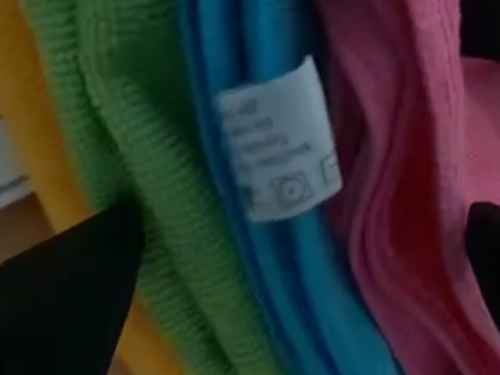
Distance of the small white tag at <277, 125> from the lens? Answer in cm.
8.9 centimetres
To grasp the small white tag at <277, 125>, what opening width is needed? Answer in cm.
1.8 centimetres
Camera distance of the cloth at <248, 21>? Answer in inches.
3.4 inches
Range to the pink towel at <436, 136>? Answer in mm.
103 millimetres
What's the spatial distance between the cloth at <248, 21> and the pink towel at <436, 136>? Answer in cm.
4.5 centimetres
